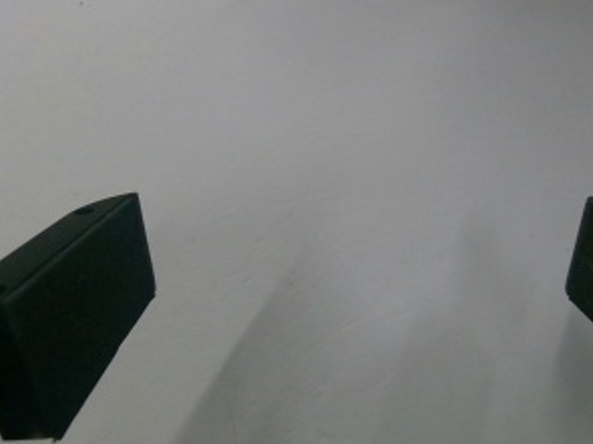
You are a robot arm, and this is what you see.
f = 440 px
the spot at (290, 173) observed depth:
16 cm.
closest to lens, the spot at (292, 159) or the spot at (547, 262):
The spot at (547, 262).
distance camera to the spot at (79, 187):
18 cm.
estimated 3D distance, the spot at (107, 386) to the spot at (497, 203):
13 cm.
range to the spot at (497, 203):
14 cm.
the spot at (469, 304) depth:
12 cm.
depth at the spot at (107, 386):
13 cm.
